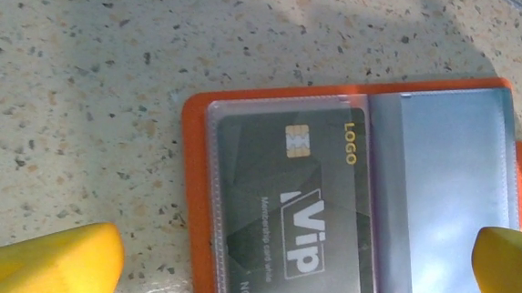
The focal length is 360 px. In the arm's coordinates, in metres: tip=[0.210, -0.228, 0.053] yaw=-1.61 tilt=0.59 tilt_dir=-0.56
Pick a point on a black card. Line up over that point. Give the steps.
Black card: at (291, 226)
Going straight down, the gripper lands at: (268, 217)
Gap right in the picture ≈ 0.009 m
Gap up in the picture ≈ -0.004 m
Picture right, in the arm's axes = (cos(yaw), sin(yaw)) = (cos(-1.61), sin(-1.61)) = (-0.039, -0.999)
Picture up, in the arm's axes = (-sin(yaw), cos(yaw)) = (0.999, -0.039)
Move = gap right × picture right + gap up × picture up = 0.009 × (-0.039, -0.999) + (-0.004) × (0.999, -0.039) = (-0.004, -0.009) m
New position = tip + move = (0.210, -0.228) + (-0.004, -0.009) = (0.206, -0.237) m
Distance to move = √((-0.004)² + (-0.009)²) = 0.010 m
Lined up before the move (within 0.02 m)? 0.010 < 0.02, so yes
